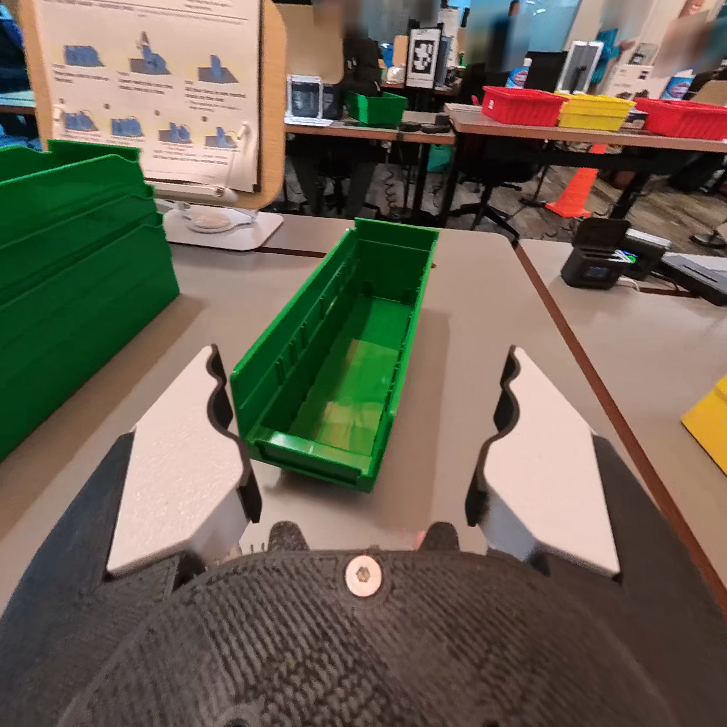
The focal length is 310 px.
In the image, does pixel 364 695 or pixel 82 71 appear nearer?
pixel 364 695

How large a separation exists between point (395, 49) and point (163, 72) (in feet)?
12.444

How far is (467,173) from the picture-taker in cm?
199.9

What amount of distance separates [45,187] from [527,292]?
0.554m

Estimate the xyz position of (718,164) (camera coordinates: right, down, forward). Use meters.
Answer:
(3.946, -2.218, 3.394)

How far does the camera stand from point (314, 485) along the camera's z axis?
0.245 metres

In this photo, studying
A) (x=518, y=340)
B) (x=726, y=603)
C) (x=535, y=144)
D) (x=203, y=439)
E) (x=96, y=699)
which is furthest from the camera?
(x=535, y=144)

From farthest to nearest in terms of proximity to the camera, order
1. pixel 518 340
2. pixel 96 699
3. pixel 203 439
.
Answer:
pixel 518 340, pixel 203 439, pixel 96 699

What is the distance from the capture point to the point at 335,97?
1.464 meters

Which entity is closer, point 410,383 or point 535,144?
point 410,383

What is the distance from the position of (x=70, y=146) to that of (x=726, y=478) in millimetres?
711

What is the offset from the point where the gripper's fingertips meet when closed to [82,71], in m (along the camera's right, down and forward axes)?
(-0.364, -0.365, 0.243)

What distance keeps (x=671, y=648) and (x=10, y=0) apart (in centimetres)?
133.7

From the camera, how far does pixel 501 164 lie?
1.892m

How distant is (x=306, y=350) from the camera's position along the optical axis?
284mm

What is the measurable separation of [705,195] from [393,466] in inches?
220.35

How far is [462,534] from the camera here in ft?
0.742

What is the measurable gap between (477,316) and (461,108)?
191.8 centimetres

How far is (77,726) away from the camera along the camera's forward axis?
0.036m

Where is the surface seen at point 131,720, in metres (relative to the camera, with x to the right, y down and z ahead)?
(-0.028, 0.043, 0.037)

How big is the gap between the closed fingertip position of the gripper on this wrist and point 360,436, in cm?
14.9

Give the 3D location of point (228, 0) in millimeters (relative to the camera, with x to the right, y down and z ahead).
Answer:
(-162, -435, 365)

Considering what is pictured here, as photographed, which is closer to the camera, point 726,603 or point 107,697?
point 107,697

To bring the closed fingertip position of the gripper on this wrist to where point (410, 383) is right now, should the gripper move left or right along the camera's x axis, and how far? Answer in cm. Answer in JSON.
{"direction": "right", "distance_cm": 5.0}

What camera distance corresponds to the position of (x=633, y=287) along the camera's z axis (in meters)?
0.509

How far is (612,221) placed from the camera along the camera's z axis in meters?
0.479

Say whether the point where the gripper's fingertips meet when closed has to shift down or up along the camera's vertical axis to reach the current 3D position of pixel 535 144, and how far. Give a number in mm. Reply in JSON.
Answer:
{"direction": "up", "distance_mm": 1031}
